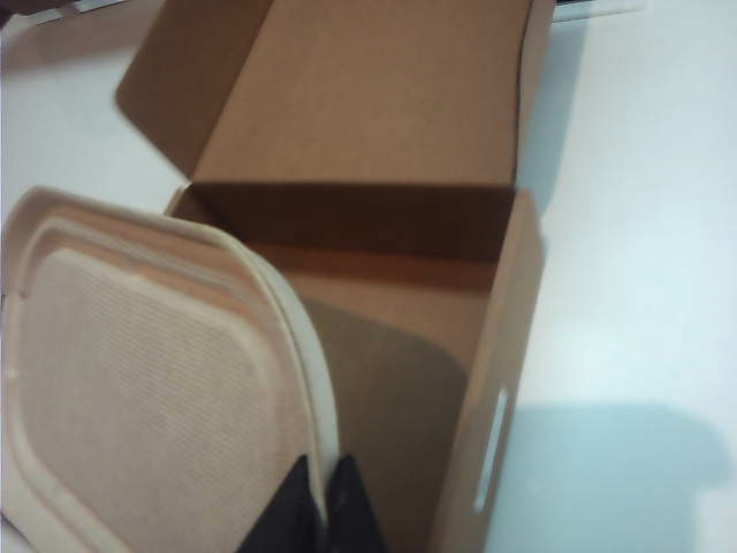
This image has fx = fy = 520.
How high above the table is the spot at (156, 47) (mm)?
116 millimeters.

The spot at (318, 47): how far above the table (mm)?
68 millimeters.

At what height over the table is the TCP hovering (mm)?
146 millimeters.

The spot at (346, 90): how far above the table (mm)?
65 millimeters.

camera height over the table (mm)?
235 millimeters.

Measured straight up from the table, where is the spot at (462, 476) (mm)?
62 millimeters.

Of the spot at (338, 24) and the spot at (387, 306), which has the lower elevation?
The spot at (387, 306).

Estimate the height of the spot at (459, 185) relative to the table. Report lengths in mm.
61 millimeters.

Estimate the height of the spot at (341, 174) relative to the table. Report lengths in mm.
62 millimeters.

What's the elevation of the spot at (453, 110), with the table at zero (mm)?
63 millimeters.

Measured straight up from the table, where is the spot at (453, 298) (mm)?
0 millimeters.

